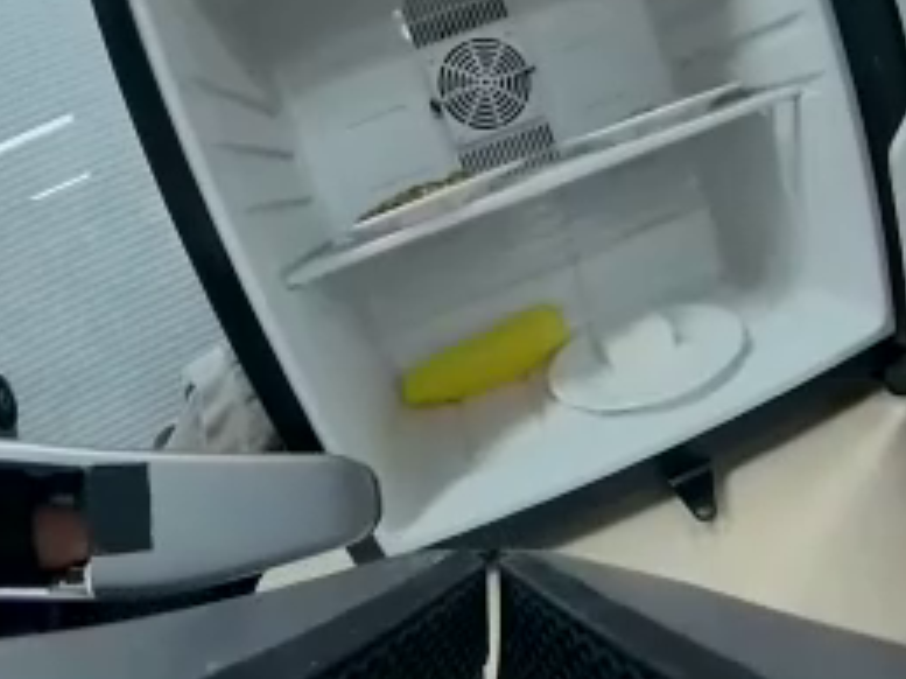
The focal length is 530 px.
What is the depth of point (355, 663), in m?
0.065
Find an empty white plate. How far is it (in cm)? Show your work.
Position in the image: (659, 351)
Edge pixels: (559, 401), (747, 326)
Span in pixels = √((747 − 559)² + (401 − 326)²) = 202 px
Physical span ≈ 15.2 cm
Distance from the camera = focal length × physical span / span in pixels = 530 × 15.2 / 202 = 39.9 cm
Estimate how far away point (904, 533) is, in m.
0.227
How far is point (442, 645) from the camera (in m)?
0.087
